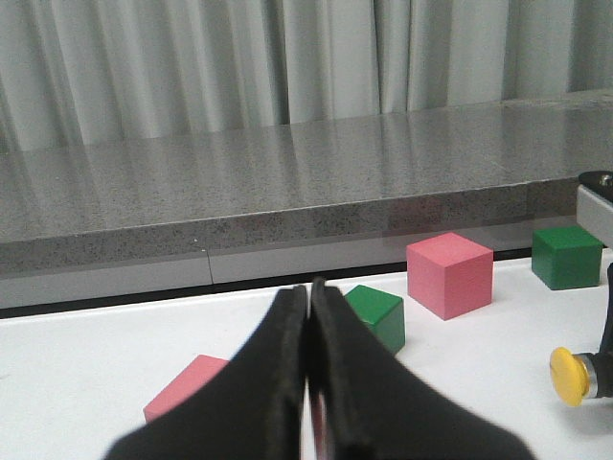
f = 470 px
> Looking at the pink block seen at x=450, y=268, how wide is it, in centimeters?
Around 8.3 cm.
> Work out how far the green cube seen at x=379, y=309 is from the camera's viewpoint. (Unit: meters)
Around 0.406 m.
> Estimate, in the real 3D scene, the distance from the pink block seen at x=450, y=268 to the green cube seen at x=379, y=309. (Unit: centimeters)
Around 9.0 cm.
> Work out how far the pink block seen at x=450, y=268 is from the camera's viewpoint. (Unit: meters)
Around 0.449 m.
